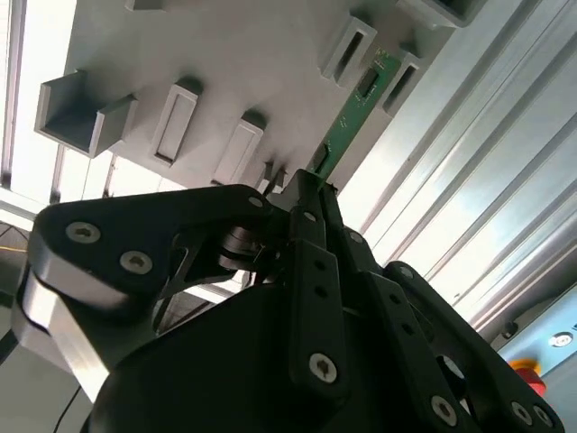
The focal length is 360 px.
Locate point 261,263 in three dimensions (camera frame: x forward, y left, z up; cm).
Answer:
(11.7, 0.8, -1.6)

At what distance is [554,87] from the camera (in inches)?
9.03

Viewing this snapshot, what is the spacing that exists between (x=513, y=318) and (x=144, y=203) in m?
0.36

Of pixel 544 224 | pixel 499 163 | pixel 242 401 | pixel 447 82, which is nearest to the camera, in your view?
pixel 242 401

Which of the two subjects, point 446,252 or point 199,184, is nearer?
point 199,184

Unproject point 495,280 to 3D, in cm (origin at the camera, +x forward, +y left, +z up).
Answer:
(31.6, -18.6, -5.9)

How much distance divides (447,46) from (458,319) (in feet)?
0.60

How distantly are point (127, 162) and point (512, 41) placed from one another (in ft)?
0.91

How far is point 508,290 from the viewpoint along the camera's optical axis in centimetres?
32.1

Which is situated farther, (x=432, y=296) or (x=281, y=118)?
(x=281, y=118)

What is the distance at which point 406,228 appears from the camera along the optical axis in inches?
11.54

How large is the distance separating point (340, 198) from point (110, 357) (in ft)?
0.76

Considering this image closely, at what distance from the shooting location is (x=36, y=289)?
0.07 metres

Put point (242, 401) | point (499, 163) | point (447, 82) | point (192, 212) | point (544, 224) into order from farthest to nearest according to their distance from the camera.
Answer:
point (544, 224)
point (499, 163)
point (447, 82)
point (192, 212)
point (242, 401)

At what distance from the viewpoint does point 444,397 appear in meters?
0.07

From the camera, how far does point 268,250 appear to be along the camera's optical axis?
0.12m

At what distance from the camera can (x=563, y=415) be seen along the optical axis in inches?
14.29

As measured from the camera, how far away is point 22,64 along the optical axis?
0.24m

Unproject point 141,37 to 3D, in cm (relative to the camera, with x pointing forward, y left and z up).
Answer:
(22.1, 9.1, 11.0)

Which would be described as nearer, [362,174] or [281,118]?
[281,118]

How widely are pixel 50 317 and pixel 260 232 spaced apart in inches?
2.37

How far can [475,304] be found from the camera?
1.093 ft

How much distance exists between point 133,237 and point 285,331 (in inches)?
1.55
